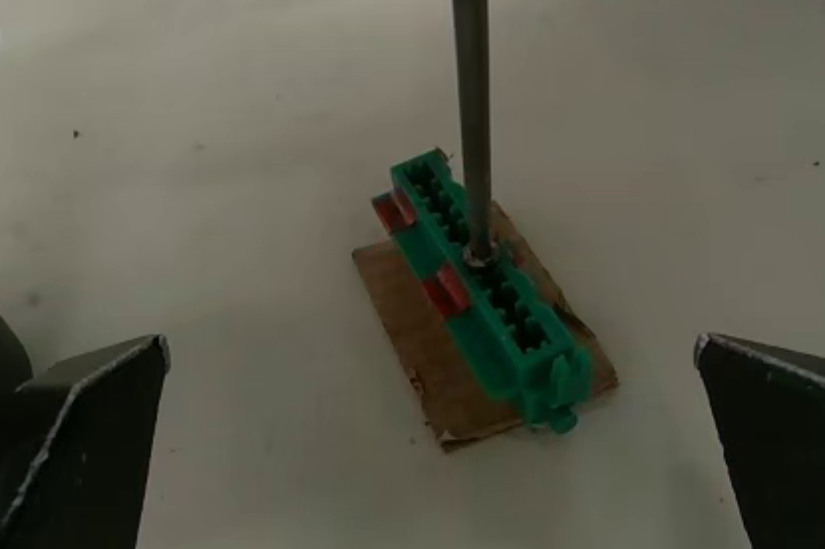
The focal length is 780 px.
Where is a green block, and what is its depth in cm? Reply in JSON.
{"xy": [529, 365], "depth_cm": 10.2}
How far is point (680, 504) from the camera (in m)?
0.104
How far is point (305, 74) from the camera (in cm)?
17.6
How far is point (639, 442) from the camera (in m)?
0.111
